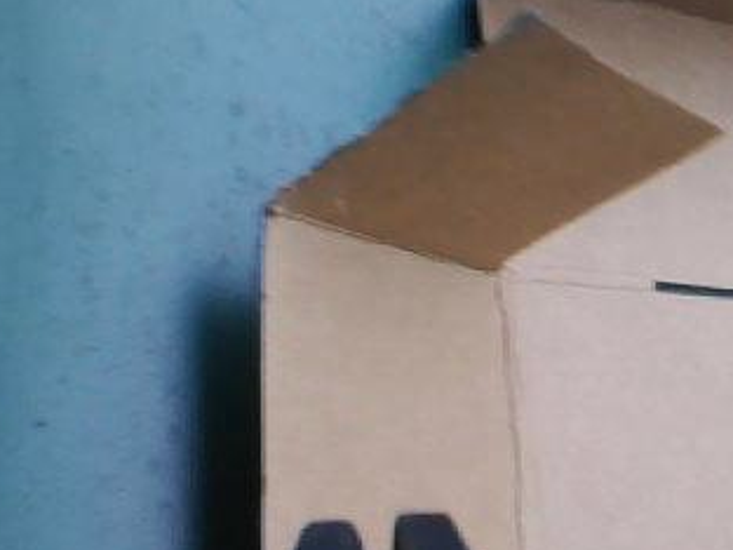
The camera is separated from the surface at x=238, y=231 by 0.333 metres.
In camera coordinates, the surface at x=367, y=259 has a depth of 0.333 metres.
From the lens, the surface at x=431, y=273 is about 0.351 metres away.
